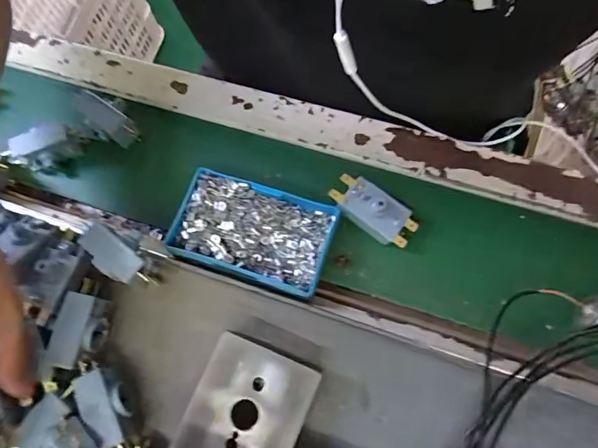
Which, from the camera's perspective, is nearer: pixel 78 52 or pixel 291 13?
pixel 291 13

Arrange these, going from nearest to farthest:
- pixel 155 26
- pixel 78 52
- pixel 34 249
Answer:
pixel 34 249 < pixel 78 52 < pixel 155 26

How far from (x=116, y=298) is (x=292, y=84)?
0.220 metres

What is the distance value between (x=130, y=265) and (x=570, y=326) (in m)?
0.299

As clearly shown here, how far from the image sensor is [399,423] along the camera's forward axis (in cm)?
26.7

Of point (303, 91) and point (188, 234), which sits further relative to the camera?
point (303, 91)

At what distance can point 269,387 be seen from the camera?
255 millimetres

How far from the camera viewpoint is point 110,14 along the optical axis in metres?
1.022

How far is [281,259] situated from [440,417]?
0.151 metres

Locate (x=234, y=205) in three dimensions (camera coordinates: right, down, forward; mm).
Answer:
(-49, -13, 328)

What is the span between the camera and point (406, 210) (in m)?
0.318

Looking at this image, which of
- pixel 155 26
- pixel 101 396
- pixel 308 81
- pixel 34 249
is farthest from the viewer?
pixel 155 26

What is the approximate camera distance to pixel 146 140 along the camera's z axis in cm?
37.2

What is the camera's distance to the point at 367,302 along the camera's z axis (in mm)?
324

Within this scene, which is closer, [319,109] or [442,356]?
[442,356]

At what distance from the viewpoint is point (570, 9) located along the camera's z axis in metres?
0.282

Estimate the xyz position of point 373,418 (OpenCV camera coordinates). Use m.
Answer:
(0.047, 0.124, 0.270)

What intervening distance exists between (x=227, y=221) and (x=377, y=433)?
17.9cm

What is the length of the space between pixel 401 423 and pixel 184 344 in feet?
0.496

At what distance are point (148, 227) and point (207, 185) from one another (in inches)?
2.93

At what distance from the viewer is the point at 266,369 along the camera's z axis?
0.258 meters

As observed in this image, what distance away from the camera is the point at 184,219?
0.324m

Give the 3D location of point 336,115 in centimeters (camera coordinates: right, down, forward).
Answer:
(3.0, -8.9, 36.4)
